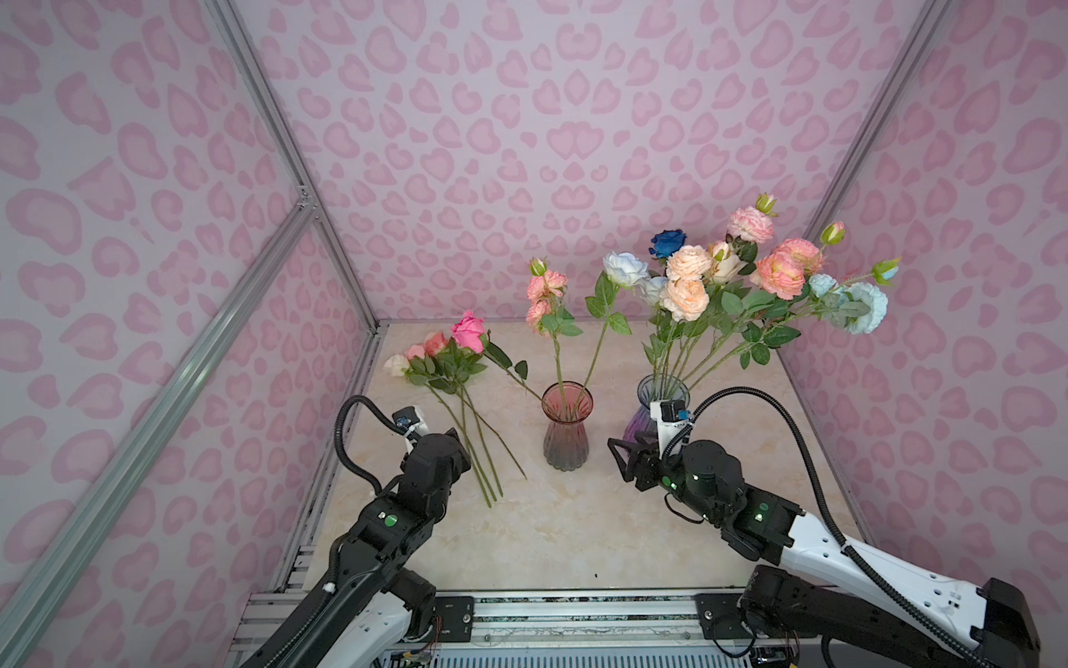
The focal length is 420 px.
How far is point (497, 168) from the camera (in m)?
0.934
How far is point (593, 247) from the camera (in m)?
1.088
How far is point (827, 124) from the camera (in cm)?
85.9
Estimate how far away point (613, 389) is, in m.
1.076
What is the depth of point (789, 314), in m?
0.666
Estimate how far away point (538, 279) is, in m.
0.721
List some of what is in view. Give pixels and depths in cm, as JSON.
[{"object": "pink carnation double stem", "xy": [746, 226], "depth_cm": 67.6}, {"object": "peach rose stem", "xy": [685, 298], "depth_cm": 66.6}, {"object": "dark blue artificial rose", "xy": [664, 244], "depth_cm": 76.1}, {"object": "pink green carnation stem", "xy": [787, 273], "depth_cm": 60.5}, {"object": "diagonal aluminium frame bar", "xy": [298, 219], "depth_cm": 88.6}]
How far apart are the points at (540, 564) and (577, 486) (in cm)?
17.8
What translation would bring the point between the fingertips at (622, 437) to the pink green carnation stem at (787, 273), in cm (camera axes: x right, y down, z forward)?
21.4, -26.8, -14.3
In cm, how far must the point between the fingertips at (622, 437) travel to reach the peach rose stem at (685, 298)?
26.7
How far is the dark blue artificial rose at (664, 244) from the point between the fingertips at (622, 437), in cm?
36.0
